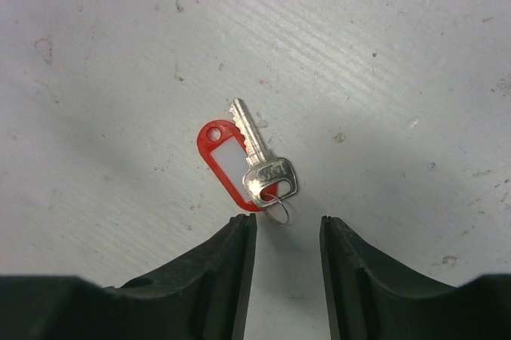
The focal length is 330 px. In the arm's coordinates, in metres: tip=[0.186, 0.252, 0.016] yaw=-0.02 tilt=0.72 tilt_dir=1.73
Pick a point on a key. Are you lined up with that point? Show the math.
Key: pixel (270, 171)
Spot straight below the gripper: (291, 213)
Offset right in the picture ≈ -0.008 m
Offset up in the picture ≈ 0.021 m
Picture right, in the arm's axes = (cos(yaw), sin(yaw)) = (cos(-0.02), sin(-0.02)) = (1.000, -0.020)
Picture up, in the arm's axes = (-sin(yaw), cos(yaw)) = (0.020, 1.000)
Move = offset right × picture right + offset up × picture up = -0.008 × (1.000, -0.020) + 0.021 × (0.020, 1.000) = (-0.008, 0.021) m
Target = tip + move = (0.186, 0.252) + (-0.008, 0.021) = (0.178, 0.273) m
Distance to move = √((-0.008)² + 0.021²) = 0.022 m
Lined up (within 0.02 m)? 0.022 ≥ 0.02, so no
